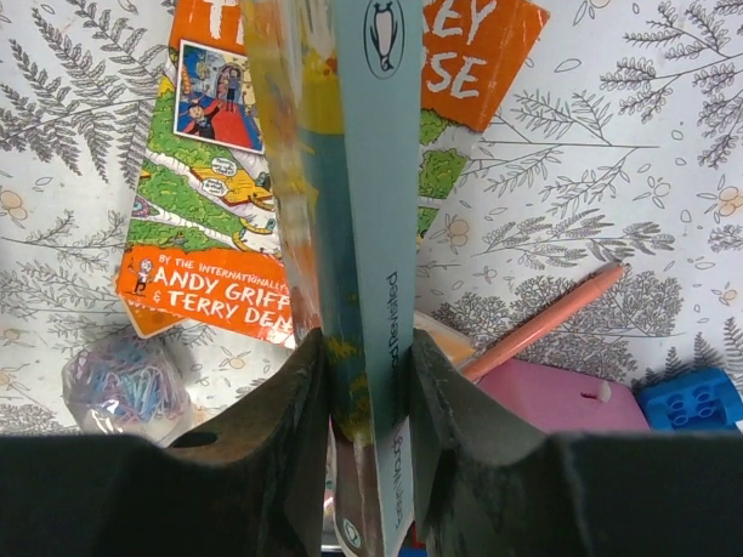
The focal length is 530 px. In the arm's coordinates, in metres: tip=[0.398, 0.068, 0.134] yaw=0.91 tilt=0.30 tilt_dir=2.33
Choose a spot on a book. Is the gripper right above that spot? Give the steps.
Book: at (202, 274)
Going straight down, the gripper lands at: (370, 336)
Error right in the image ≈ -0.080 m
Error up in the image ≈ -0.044 m, after correcting for the viewing angle (in raw pixels, the point is above the landing spot)
Image right, in the arm's axes = (cos(yaw), sin(yaw)) = (cos(0.91), sin(0.91)) = (0.614, 0.790)
Image up, in the arm's axes = (-sin(yaw), cos(yaw)) = (-0.790, 0.614)
Move = error right × image right + error up × image up = -0.080 × (0.614, 0.790) + (-0.044) × (-0.790, 0.614) = (-0.014, -0.090) m
Target = tip + move = (0.398, 0.068) + (-0.014, -0.090) = (0.384, -0.022) m
Length of the move = √((-0.014)² + (-0.090)²) = 0.091 m
Lined up (within 0.02 m)? 0.091 ≥ 0.02, so no
